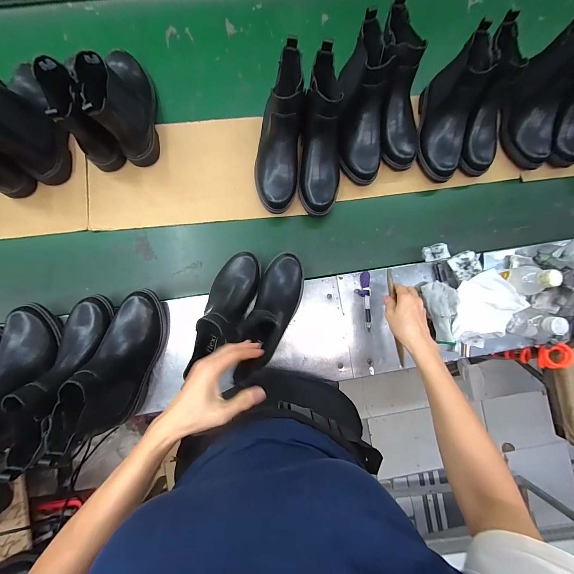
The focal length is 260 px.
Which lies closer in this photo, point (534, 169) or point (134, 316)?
point (134, 316)

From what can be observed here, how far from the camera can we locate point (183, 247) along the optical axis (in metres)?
0.602

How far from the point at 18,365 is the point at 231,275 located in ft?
1.400

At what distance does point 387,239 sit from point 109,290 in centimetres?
65.7

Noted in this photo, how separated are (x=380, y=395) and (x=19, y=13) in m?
1.818

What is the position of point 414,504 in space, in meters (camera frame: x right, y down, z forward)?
(0.656, 1.121, 1.337)

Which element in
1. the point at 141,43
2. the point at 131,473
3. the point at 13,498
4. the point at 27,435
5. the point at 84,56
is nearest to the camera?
the point at 131,473

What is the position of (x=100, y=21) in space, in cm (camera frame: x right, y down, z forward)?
(-46.5, -66.2, 64.8)

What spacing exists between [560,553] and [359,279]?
17.60 inches

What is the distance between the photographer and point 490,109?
1.909ft

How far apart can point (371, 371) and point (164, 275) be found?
1.692ft

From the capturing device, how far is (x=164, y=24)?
0.657 meters

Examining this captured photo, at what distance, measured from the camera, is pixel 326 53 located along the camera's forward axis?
0.491m

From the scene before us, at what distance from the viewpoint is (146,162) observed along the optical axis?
61.5cm

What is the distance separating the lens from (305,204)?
0.599m

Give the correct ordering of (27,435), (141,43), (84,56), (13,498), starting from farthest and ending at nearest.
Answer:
(141,43) → (13,498) → (84,56) → (27,435)

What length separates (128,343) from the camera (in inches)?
19.24

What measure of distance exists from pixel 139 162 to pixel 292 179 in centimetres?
37.5

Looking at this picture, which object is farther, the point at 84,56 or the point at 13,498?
the point at 13,498

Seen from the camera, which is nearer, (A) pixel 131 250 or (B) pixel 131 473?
(B) pixel 131 473

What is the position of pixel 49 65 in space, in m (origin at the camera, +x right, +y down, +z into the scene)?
(-0.430, -0.402, 0.471)

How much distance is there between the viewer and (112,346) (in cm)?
47.6

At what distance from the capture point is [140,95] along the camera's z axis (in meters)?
0.573
